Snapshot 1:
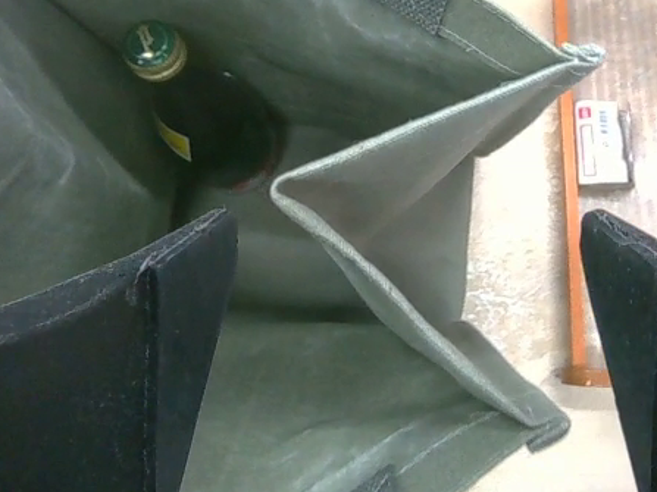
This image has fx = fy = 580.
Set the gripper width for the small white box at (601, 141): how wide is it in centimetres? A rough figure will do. 4 cm.
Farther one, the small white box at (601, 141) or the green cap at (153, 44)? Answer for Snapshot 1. The small white box.
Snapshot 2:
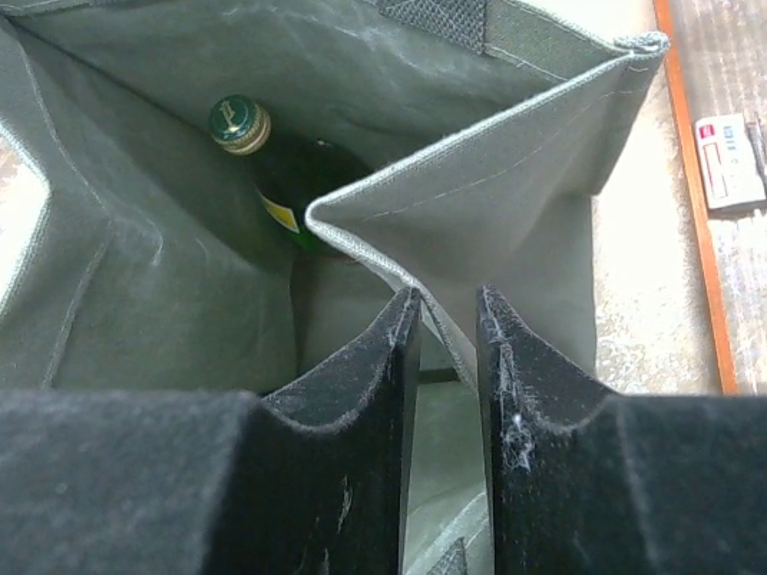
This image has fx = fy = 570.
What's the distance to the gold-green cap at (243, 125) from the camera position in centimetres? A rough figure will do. 28 cm.
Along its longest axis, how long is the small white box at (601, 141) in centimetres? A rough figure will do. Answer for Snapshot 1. 7 cm.
